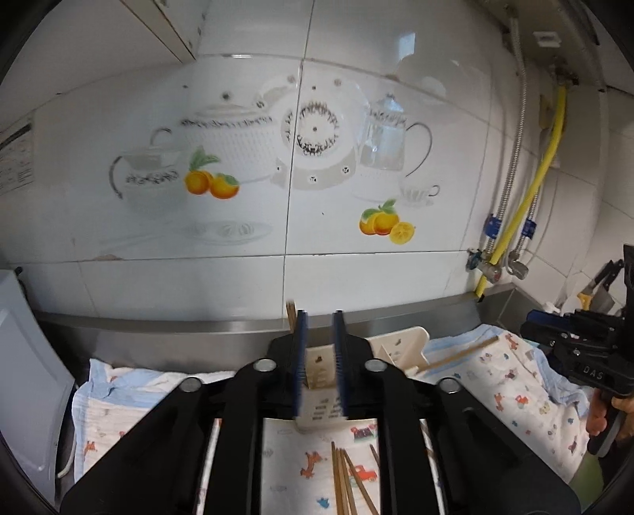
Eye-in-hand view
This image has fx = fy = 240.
Question: Next, the distance between point (279,394) and point (355,77). Answer in millimeters. A rough figure will do. Return JSON.
Answer: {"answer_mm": 315}

Question: Next, the distance between point (331,251) and point (133,178). Answer in millimeters. A rough figure will do. Return JSON.
Answer: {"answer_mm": 283}

Question: Next, the distance between point (465,415) and point (194,187). Answer in millimeters. A rough figure will do. Return JSON.
Answer: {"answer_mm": 301}

Question: How far off is point (331,251) from whoever took this picture? Answer in millimeters. A rough figure will do. Return JSON.
Answer: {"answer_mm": 341}

Question: When you look at this picture and think about how far things are from the camera, which would you say is nearer, point (279,394) or point (133,178)? Return JSON.
Answer: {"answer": "point (279,394)"}

Question: Find which of point (465,415) and point (194,187) lies farther from the camera. Return JSON.
Answer: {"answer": "point (194,187)"}

Question: What is the depth value of point (355,77)? Answer in millimeters. A rough figure will do. Return JSON.
Answer: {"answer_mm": 236}

Question: Tell me the distance from the viewpoint to point (136,198). Answer in millimeters. A rough figure will do. Return JSON.
Answer: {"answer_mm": 229}

